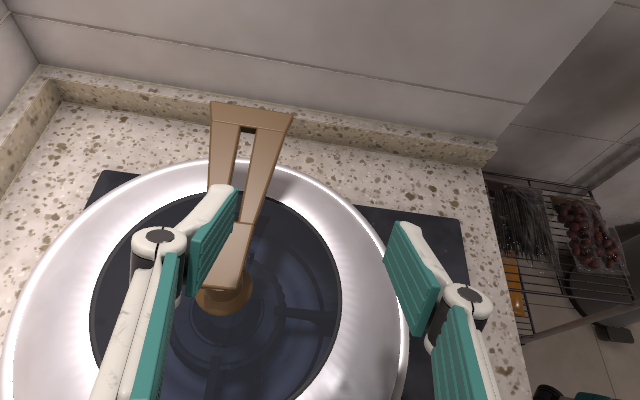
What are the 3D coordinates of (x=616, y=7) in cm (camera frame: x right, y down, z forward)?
(51.6, -33.5, 63.6)

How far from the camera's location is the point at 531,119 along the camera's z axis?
0.864 m

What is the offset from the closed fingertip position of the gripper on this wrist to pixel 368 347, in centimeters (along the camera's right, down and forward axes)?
(4.1, 9.6, 11.2)

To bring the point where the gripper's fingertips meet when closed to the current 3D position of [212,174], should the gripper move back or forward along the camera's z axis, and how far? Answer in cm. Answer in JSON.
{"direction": "forward", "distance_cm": 9.3}

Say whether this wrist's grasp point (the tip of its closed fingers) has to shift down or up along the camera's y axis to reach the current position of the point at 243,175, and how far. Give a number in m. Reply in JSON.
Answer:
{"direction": "up", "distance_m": 0.042}

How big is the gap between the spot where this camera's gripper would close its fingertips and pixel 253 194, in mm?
104

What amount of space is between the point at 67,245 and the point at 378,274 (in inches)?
10.26

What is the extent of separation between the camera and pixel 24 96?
40.1cm

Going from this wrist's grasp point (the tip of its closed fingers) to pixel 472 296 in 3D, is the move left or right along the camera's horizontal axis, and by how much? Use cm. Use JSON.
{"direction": "right", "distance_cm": 5.7}

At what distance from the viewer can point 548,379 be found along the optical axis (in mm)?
1182

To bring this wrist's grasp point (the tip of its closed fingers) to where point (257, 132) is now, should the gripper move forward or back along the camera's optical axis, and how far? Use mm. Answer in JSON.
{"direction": "forward", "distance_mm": 112}

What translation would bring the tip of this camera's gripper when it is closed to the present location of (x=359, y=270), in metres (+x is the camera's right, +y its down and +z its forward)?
(0.037, 0.041, 0.141)

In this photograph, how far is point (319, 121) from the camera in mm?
457

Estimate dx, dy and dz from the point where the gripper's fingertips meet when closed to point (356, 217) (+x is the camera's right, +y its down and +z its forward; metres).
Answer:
(0.041, -0.001, 0.211)

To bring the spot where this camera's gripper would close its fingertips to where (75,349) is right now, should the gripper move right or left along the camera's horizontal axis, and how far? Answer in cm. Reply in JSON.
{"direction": "left", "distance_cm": 16.0}

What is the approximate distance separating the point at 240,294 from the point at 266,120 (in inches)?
5.27

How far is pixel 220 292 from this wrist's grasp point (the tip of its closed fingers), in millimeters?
101

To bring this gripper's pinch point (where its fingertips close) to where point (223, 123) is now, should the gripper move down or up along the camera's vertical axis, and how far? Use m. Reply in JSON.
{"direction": "up", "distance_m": 0.078}

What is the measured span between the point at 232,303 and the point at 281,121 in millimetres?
143

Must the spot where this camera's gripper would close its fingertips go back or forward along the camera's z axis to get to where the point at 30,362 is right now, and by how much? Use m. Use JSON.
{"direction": "forward", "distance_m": 0.078}
